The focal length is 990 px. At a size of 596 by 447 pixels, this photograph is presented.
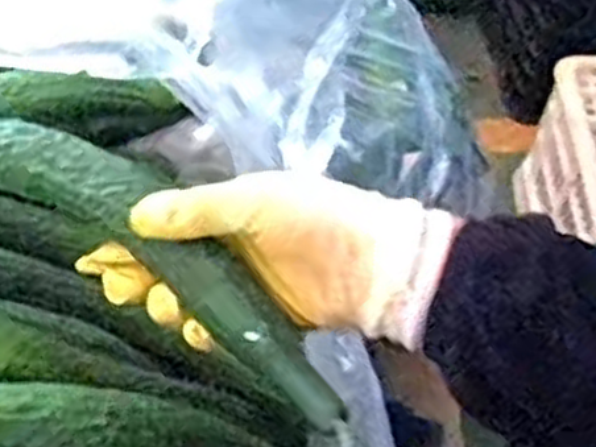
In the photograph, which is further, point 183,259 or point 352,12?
point 352,12

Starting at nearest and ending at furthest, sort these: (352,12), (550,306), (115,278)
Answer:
(550,306) → (115,278) → (352,12)

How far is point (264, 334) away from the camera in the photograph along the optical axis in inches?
17.68

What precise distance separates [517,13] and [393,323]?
2.994ft

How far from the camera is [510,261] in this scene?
1.465ft

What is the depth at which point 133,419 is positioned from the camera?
1.588 ft

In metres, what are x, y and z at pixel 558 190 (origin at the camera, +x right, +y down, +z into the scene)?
(0.288, -0.036, 1.104)

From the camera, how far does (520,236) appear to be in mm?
444

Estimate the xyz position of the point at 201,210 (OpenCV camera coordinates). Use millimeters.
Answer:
(-45, -6, 456)

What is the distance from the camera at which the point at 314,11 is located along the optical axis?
772 millimetres

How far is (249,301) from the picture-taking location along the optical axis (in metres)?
0.46

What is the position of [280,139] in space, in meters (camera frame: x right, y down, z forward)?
(-0.011, -0.053, 0.625)

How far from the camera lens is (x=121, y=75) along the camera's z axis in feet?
2.14

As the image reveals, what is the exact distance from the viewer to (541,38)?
1268 millimetres

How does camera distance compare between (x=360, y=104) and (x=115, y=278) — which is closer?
(x=115, y=278)

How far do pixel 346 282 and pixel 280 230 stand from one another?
3.9 centimetres

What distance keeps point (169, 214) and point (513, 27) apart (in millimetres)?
939

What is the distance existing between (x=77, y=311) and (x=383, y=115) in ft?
1.02

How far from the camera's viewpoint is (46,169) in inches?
19.43

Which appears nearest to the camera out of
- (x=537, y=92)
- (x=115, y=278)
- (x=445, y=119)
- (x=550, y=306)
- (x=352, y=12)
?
(x=550, y=306)

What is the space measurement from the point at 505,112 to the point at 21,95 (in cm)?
81.8

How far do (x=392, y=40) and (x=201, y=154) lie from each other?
7.86 inches
